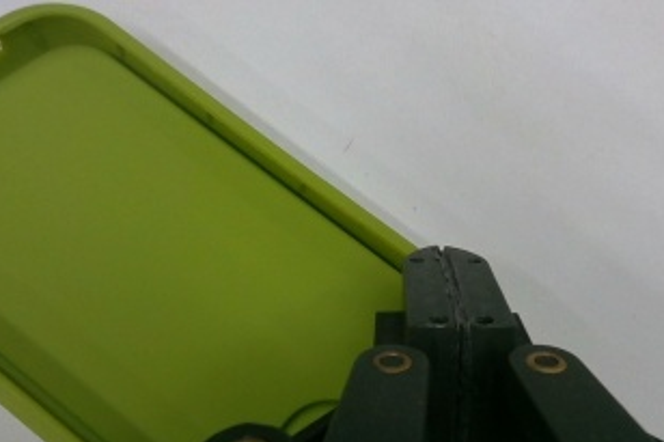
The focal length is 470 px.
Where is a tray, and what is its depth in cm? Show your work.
Location: (173, 277)
Edge pixels: (7, 406), (225, 111)
Size in pixels = √((225 - 7)² + (406 - 111)²) = 367 px
Actual size ≈ 8.2 cm
Depth = focal length × actual size / size in pixels = 470 × 8.2 / 367 = 10.5 cm
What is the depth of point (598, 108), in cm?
15.3
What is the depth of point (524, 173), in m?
0.14
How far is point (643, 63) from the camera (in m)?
0.16
